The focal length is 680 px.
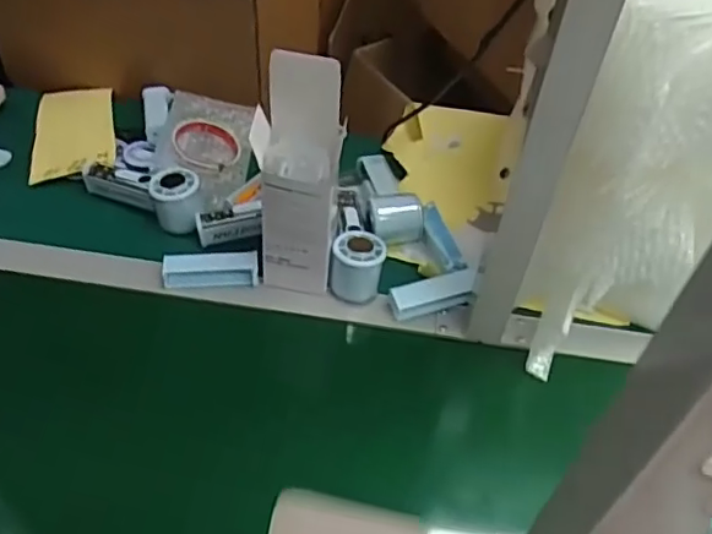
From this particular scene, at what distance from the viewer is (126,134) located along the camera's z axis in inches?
35.67

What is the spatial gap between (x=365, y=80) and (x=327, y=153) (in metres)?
1.097

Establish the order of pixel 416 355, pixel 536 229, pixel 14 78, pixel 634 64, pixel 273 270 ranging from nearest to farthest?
pixel 634 64 < pixel 536 229 < pixel 273 270 < pixel 416 355 < pixel 14 78

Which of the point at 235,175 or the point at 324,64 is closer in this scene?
the point at 324,64

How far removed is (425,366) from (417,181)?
0.767 feet

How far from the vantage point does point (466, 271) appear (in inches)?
29.46

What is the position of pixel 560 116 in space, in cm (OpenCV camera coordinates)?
(15.6, -11.5, 52.3)

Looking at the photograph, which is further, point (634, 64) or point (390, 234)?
point (390, 234)

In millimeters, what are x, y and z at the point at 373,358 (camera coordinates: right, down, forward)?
(21, 111, 828)

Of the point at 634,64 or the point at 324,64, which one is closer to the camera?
the point at 634,64

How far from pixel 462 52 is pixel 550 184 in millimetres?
970

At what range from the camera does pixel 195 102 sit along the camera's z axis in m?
0.918

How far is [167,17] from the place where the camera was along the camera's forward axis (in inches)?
39.89

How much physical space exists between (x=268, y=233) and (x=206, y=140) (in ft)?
0.797

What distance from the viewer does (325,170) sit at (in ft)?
2.110

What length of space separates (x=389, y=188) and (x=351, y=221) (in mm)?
88

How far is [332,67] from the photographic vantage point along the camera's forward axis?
0.634m

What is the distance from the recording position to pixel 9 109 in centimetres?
91.9

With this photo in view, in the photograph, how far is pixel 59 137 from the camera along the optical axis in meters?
0.884

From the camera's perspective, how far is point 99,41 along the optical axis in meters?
0.961

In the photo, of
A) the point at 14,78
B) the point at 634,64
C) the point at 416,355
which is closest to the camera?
the point at 634,64

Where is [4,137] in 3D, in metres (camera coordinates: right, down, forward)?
(-0.457, -0.168, 0.889)

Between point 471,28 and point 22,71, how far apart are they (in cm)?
89.0
